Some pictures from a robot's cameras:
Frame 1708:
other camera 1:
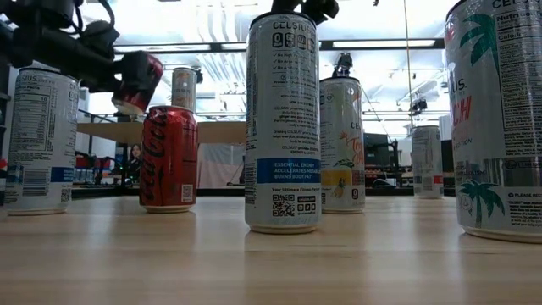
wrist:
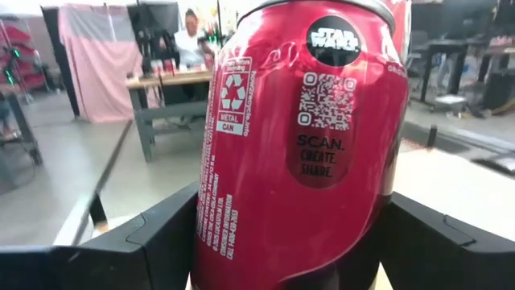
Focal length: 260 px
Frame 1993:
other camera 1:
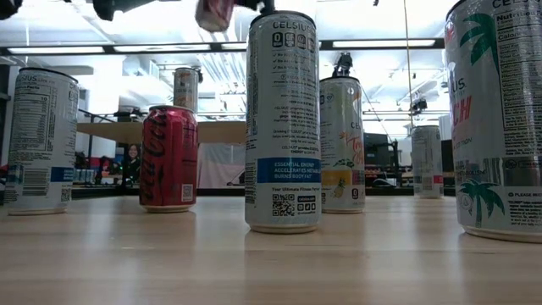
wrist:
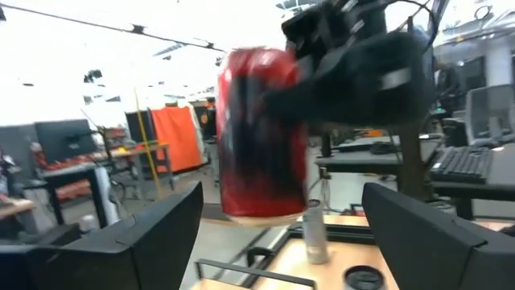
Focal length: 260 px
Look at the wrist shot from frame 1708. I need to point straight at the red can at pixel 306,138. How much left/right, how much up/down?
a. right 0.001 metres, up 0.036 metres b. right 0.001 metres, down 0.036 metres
a
